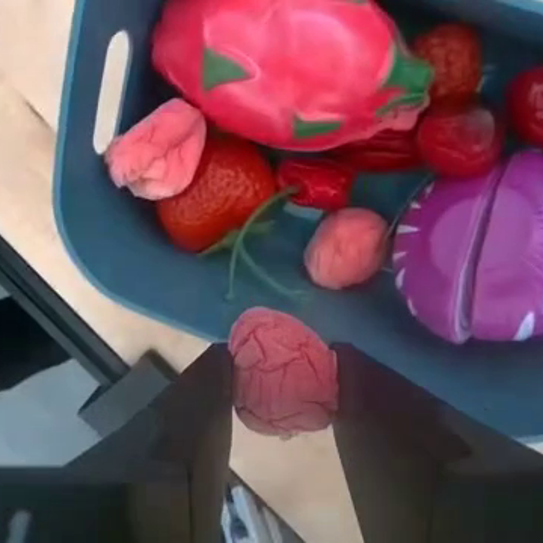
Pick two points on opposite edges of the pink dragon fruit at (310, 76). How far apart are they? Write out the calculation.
True size ≈ 7.2 cm
Edge pixels: (162, 76), (430, 76)
Size in the image = 430 − 162 = 268 px
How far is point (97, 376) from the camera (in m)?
0.232
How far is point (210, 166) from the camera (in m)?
0.145
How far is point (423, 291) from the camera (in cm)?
14.0
